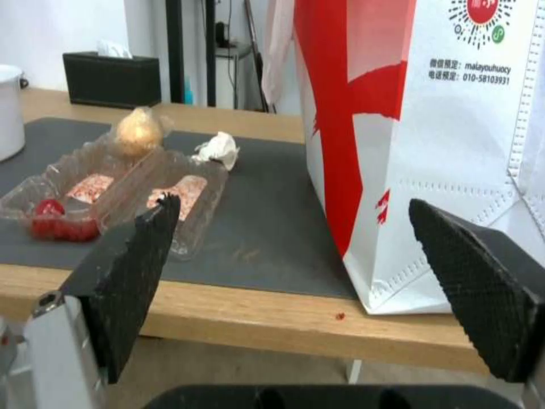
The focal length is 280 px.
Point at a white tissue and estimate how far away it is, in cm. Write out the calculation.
Position in the image: (108, 49)
Opposite edges: (97, 47), (128, 50)
Apparent size = √((128 − 97)² + (50 − 47)²) = 31 px
True size ≈ 8.5 cm
Depth = focal length × true size / apparent size = 280 × 8.5 / 31 = 76.8 cm
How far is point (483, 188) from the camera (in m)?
0.229
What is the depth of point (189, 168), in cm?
46.5
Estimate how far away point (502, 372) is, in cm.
7.6
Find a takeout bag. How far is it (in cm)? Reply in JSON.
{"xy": [423, 91], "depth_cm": 20.9}
